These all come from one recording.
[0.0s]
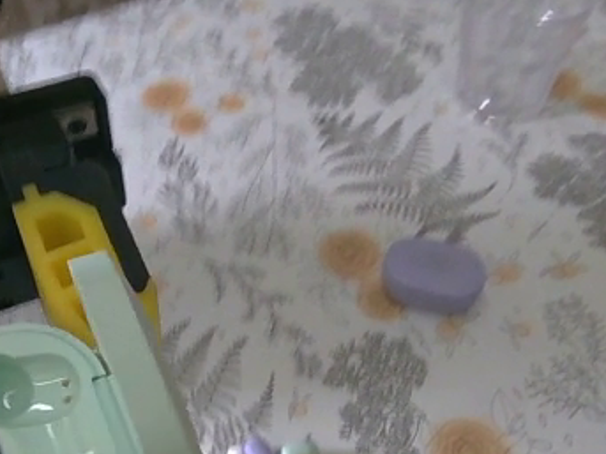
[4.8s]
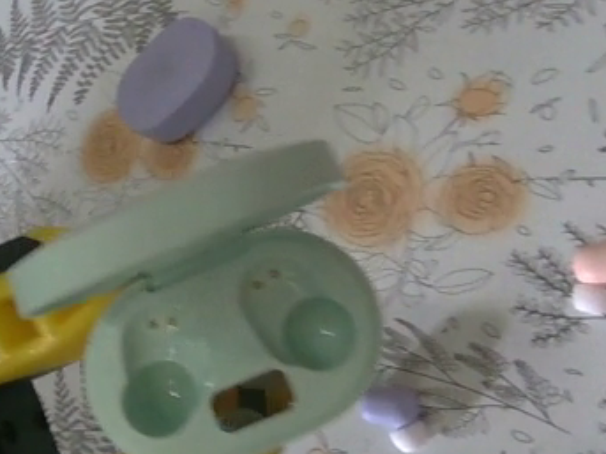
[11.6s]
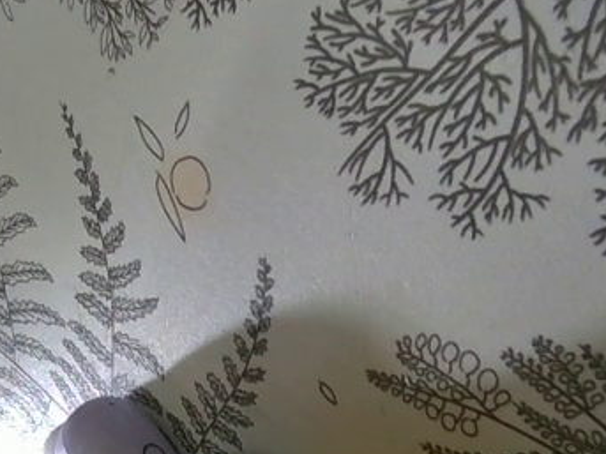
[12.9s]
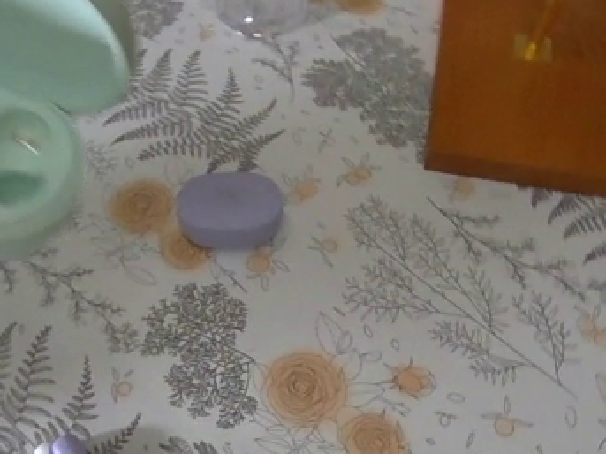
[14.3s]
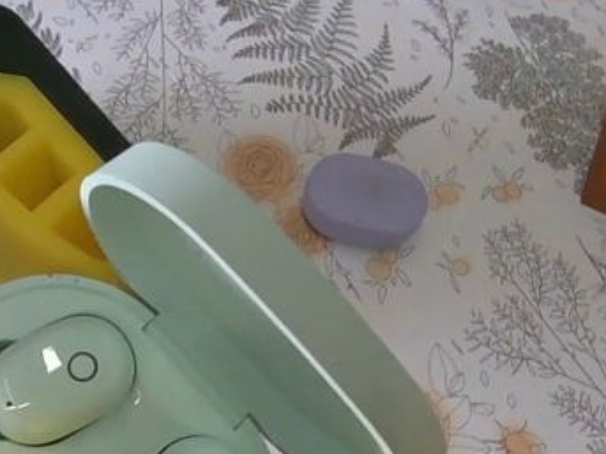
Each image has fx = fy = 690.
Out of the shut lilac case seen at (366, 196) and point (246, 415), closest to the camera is point (246, 415).
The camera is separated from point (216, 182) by 78 millimetres.
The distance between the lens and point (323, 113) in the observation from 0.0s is 549 millimetres.
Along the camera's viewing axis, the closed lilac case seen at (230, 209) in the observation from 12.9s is 379 millimetres out.
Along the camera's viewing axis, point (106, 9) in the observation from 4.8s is 375 millimetres out.
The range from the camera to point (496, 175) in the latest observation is 390 millimetres.
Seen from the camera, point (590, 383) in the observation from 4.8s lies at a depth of 233 millimetres.
